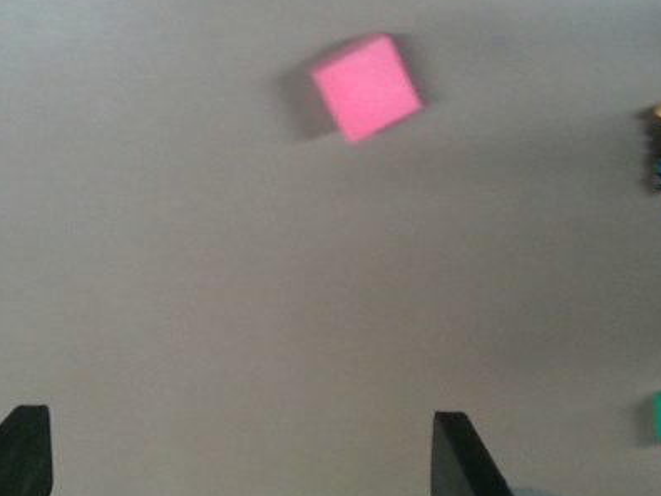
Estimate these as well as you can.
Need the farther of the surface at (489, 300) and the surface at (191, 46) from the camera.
The surface at (489, 300)
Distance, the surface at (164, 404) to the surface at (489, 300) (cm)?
About 31.8 centimeters
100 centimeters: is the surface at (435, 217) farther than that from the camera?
No
